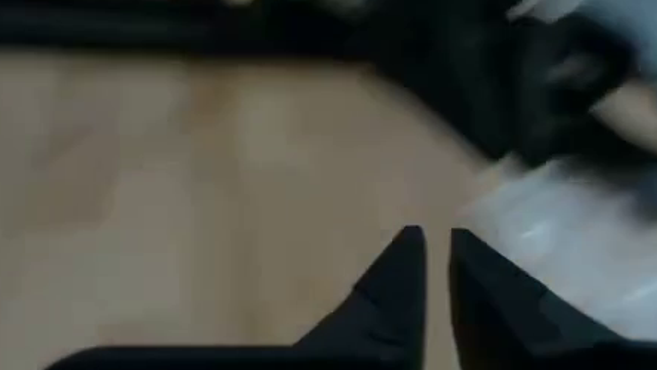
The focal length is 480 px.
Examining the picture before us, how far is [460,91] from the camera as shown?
17.3 centimetres

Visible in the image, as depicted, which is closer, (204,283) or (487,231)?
(204,283)

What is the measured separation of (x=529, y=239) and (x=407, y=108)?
157 mm

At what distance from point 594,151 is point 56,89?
0.436 m

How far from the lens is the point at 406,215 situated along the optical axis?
352 mm

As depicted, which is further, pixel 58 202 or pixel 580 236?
pixel 580 236

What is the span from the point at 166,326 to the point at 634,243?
0.358 metres

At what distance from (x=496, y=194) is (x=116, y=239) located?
27.5 centimetres

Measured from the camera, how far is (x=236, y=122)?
1.249 feet

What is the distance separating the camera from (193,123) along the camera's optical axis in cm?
37.1

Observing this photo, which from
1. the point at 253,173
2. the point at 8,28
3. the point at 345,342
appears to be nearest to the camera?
the point at 345,342

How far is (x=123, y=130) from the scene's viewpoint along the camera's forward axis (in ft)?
1.157

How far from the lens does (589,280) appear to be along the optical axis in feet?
1.129

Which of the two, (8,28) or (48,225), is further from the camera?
(8,28)

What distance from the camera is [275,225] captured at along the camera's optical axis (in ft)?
1.068

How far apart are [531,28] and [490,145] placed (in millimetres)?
67

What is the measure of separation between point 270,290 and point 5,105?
22.3 centimetres

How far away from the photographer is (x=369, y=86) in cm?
44.3

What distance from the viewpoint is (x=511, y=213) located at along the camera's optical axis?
0.371m

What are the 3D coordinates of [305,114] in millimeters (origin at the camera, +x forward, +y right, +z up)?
(401, -18, 58)

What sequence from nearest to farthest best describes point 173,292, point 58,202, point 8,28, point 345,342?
point 345,342
point 173,292
point 58,202
point 8,28

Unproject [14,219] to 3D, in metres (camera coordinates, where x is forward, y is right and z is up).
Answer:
(0.296, -0.178, -0.019)

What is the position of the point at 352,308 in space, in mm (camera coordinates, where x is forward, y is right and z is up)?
(69, 4, -17)
